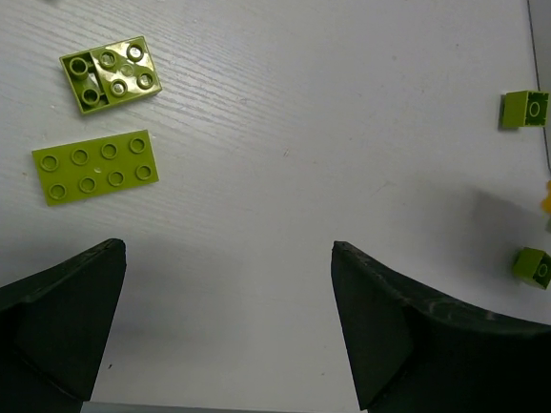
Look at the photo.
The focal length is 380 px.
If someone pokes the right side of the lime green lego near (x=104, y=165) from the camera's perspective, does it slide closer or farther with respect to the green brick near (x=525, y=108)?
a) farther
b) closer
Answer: a)
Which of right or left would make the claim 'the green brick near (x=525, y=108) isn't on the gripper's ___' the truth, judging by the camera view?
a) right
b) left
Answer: b)
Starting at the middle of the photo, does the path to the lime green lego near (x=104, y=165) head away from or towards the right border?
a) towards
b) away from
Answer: b)
